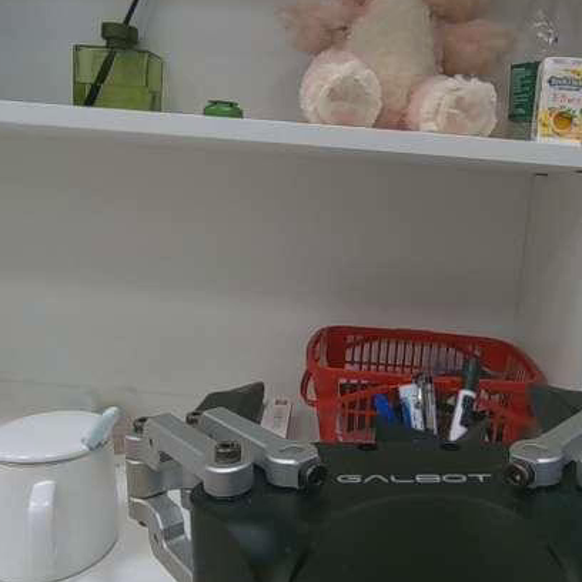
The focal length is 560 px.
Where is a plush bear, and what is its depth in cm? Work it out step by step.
Position in the image: (401, 42)
Endpoints: (283, 11), (509, 29)
Span in pixels = √((509 - 283)² + (29 - 11)²) = 227 px
True span ≈ 23.6 cm
Distance from the camera = focal length · true span / span in pixels = 560 · 23.6 / 227 = 58.2 cm
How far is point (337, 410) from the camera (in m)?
0.567
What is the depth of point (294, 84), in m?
0.689
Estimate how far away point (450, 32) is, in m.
0.595
